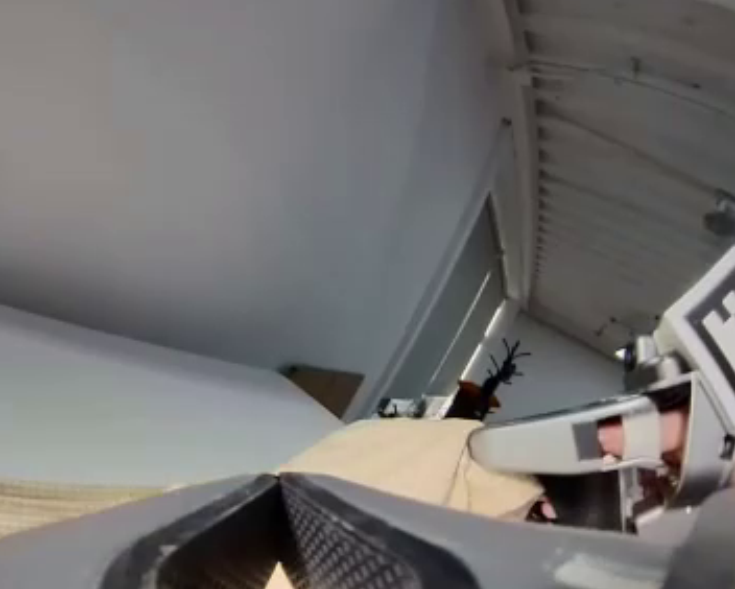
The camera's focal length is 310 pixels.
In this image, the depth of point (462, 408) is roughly 3246 mm.
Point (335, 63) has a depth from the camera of 707 mm.
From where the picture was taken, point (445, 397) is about 4397 mm away.
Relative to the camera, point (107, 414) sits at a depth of 254 mm.
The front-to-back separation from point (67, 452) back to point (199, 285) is 453 mm.
